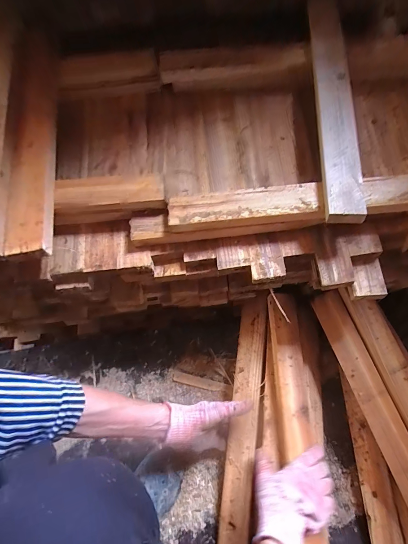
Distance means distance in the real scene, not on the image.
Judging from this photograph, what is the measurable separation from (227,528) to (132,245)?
50.6 cm

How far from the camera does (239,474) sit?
0.428 metres

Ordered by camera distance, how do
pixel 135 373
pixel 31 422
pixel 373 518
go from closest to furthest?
pixel 31 422 → pixel 373 518 → pixel 135 373

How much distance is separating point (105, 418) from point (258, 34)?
32.50 inches

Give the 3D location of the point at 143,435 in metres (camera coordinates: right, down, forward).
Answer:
(-0.089, 0.249, 0.392)

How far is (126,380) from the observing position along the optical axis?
0.597m

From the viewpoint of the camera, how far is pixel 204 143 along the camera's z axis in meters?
0.564

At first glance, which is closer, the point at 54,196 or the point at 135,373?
the point at 54,196

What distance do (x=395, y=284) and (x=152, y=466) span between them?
0.566 meters

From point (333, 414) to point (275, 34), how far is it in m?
0.833

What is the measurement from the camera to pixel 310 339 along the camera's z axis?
53.7cm

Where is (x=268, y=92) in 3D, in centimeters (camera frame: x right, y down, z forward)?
(13.1, -31.6, 59.1)

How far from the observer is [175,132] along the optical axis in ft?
1.944

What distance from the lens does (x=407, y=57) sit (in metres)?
0.560

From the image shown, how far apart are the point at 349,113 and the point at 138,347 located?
0.572m

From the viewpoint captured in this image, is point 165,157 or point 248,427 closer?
point 248,427

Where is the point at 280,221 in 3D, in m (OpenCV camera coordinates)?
(0.122, -0.069, 0.439)

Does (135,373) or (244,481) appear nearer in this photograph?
(244,481)

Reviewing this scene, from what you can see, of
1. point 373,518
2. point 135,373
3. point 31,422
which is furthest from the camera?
point 135,373

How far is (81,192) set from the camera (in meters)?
0.499

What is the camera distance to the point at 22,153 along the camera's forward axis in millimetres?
521

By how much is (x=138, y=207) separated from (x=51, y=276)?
0.174m

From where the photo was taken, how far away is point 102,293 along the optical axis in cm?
55.8
